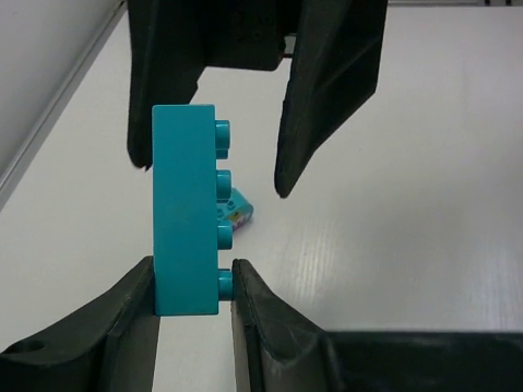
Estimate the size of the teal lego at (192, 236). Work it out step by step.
Actual span ≈ 6.2 cm
Opposite edges: (192, 105), (192, 315)
Span in pixels = 315 − 105 = 210 px
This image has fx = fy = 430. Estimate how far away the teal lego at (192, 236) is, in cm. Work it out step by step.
Distance = focal length × actual span / span in pixels = 430 × 6.2 / 210 = 12.7 cm
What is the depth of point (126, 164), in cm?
59.0
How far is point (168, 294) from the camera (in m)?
0.125
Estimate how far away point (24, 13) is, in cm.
66.6
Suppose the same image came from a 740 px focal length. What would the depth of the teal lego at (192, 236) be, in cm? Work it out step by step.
Distance = focal length × actual span / span in pixels = 740 × 6.2 / 210 = 21.8 cm
